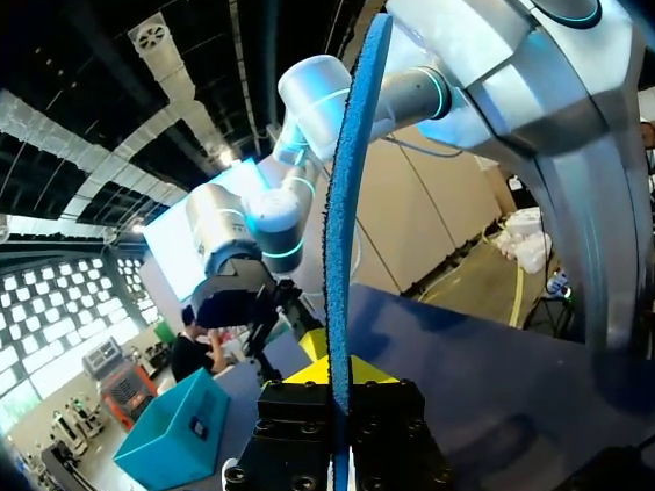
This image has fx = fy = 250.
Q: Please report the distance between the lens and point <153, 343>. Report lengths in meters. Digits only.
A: 4.56
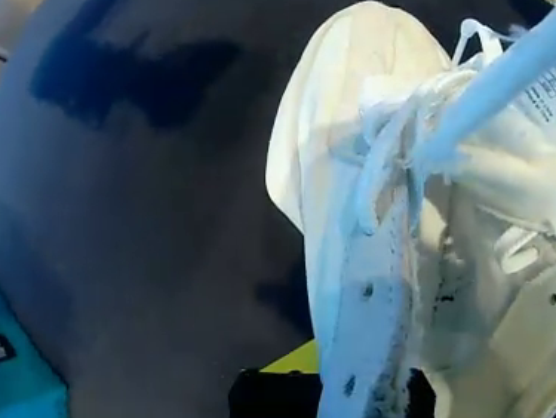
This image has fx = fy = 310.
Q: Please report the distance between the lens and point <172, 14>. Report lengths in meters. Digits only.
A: 0.31
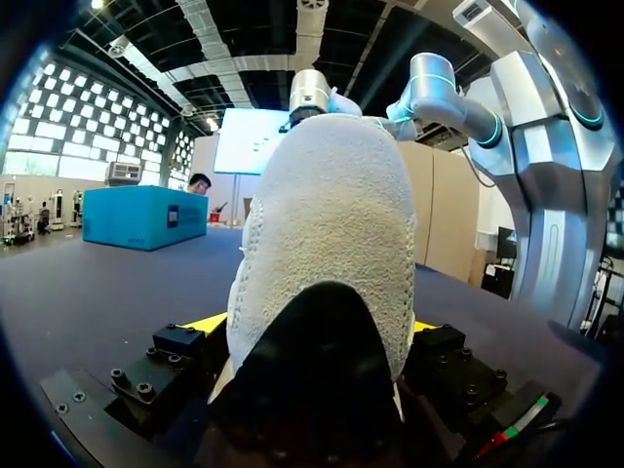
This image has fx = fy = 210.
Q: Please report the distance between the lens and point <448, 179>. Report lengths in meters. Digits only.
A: 2.16
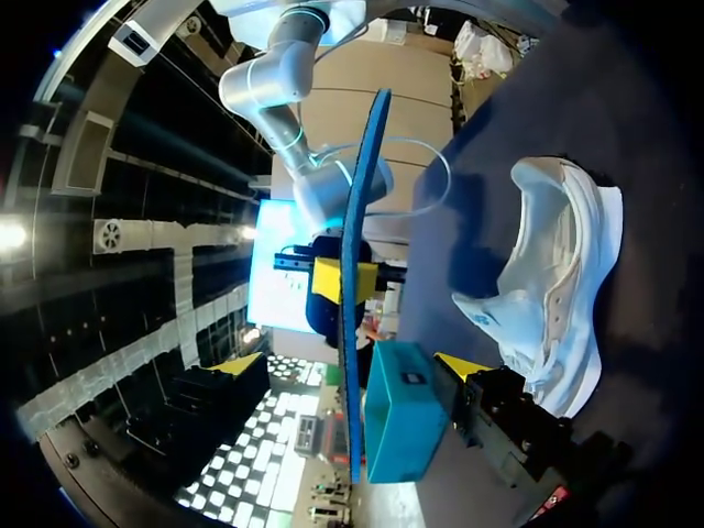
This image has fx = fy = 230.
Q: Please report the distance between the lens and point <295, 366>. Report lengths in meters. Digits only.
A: 6.15
